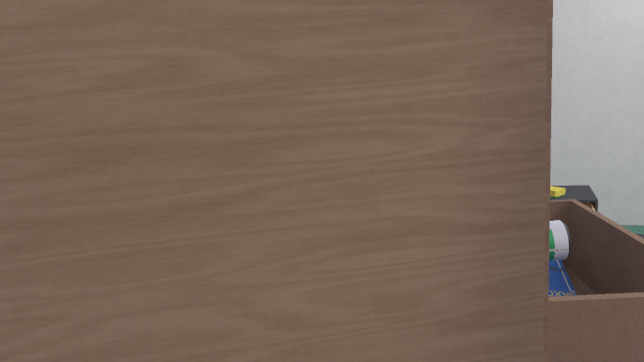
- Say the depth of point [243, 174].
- 268 millimetres.
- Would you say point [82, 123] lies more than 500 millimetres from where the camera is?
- No.
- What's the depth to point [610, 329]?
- 478 millimetres.
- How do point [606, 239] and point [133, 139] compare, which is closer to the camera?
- Point [133, 139].
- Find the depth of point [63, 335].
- 270 millimetres.
